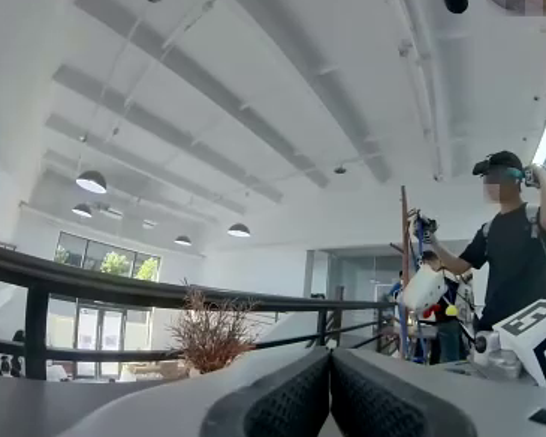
(1) Please identify which of the spot at pixel (181, 252) and the spot at pixel (193, 81) is nearest the camera.
Solution: The spot at pixel (193, 81)
(2) As seen in the photo, which lies farther from the camera: the spot at pixel (338, 38) or the spot at pixel (353, 190)?
Solution: The spot at pixel (353, 190)
(3) please estimate depth for the spot at pixel (373, 175)
In m, please.
Solution: 4.25 meters
(4) Looking at this photo, what's the depth of the spot at pixel (171, 96)? In m, please.
Solution: 3.53 meters
(5) Give me the range from the camera to the spot at pixel (147, 229). In m, please.
Solution: 6.55 meters
(6) Please determine how far apart the spot at pixel (338, 38) and the spot at pixel (181, 252) are. In m, please.
Solution: 7.03 meters
